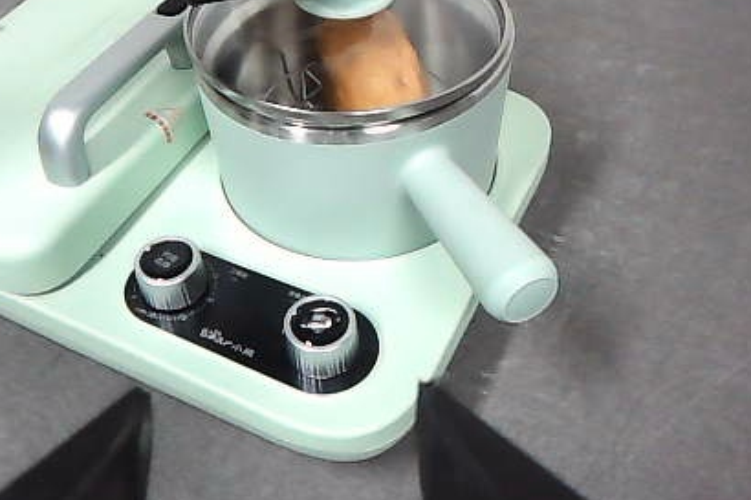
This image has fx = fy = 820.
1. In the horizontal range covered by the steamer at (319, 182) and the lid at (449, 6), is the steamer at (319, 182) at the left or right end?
Left.
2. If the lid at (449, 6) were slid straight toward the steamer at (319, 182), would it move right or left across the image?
Left.
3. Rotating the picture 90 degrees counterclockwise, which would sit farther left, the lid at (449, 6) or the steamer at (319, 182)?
The lid.
